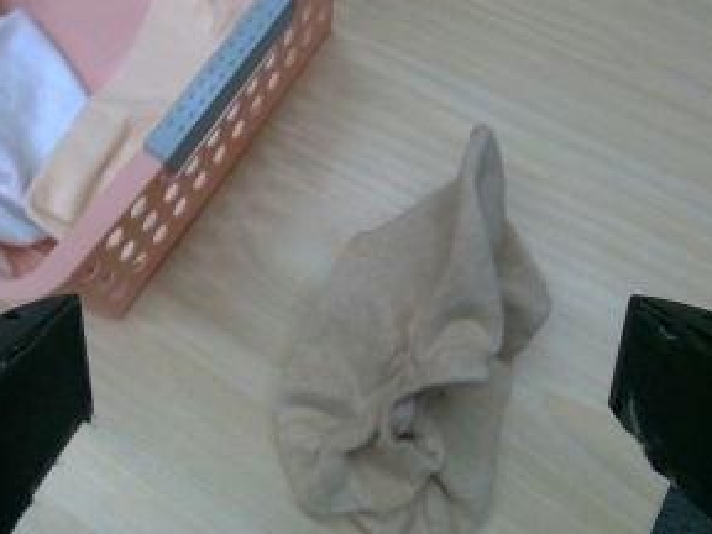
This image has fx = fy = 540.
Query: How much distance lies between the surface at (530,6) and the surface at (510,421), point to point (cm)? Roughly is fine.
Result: 22cm.
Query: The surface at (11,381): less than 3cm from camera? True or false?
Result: False.
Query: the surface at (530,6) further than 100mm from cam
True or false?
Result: True.
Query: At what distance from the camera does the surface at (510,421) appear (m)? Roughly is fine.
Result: 0.23m.
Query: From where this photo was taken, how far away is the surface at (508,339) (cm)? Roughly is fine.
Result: 24cm.
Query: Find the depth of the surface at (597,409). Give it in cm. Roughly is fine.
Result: 24cm.
